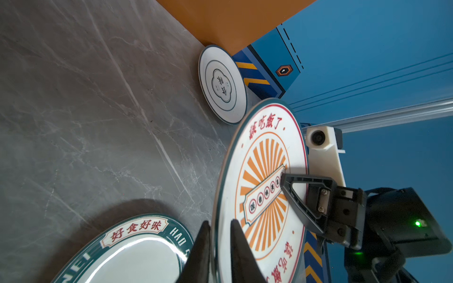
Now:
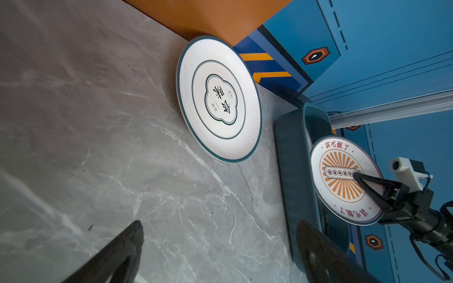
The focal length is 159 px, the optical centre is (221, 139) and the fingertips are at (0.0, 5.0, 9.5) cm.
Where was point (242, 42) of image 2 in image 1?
[237, 53]
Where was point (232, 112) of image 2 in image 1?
[227, 95]
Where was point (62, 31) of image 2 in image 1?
[149, 26]
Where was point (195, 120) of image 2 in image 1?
[206, 89]
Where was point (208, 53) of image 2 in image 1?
[215, 56]
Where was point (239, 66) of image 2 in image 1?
[234, 68]
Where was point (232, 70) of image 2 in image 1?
[230, 71]
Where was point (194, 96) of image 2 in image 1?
[206, 77]
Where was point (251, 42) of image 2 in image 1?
[243, 55]
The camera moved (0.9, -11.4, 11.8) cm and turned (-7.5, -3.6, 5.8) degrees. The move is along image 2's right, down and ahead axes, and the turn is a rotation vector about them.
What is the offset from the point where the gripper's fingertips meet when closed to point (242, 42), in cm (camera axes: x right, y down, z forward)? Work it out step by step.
Same point in image 1: (237, 53)
Lens distortion: small, but non-square pixels can throw off triangulation
Depth by eye ≈ 25.8 cm
Right of the camera ≈ 3.4 cm
Down from the camera ≈ -14.7 cm
Offset = (right, down, depth) - fingertips = (3.4, -14.7, 25.8) - (0.0, 5.0, 9.5) = (3.4, -19.7, 16.3) cm
Between the fingers? no
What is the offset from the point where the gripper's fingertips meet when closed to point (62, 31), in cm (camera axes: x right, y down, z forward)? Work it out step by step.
Same point in image 1: (149, 26)
Lens distortion: small
Without the rotation = (149, 26) rotated by (7.5, 3.6, -5.8) degrees = (141, 4)
Shift in x = 141 - 62 = 79 px
Pixels from centre = 141 - 221 = -80 px
Depth = (focal length · move right - pixels from centre · move ahead) / shift = (159 · 0.9 - (-80) · 11.8) / 79 = (143.1 - (-944)) / 79 = 1087.1 / 79 = 13.8 cm
Right of the camera ≈ -13.9 cm
Down from the camera ≈ -8.8 cm
Offset = (right, down, depth) - fingertips = (-13.9, -8.8, 13.8) - (0.0, 5.0, 9.5) = (-13.9, -13.8, 4.3) cm
Between the fingers? no
